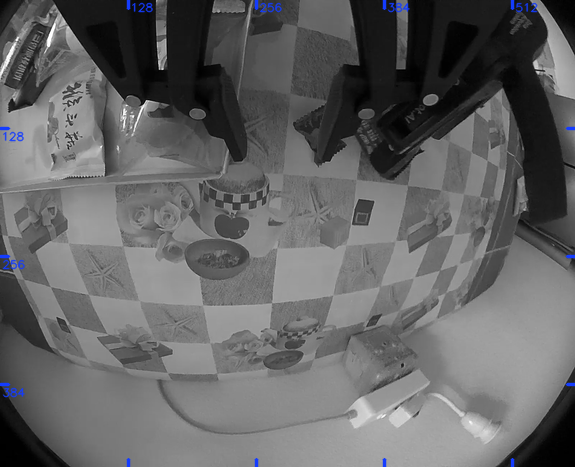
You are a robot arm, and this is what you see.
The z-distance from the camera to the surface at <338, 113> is 7.5 cm.
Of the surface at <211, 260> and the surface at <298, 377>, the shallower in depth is the surface at <211, 260>.
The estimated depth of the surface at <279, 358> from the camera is 24.2 cm.
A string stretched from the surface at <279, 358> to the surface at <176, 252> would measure 19.3 cm.
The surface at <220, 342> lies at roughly 20.9 cm from the camera.
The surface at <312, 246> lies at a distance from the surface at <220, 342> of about 14.9 cm.
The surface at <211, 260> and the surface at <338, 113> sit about 14.8 cm from each other.
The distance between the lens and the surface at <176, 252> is 16.4 cm.
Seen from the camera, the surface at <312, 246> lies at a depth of 19.4 cm.
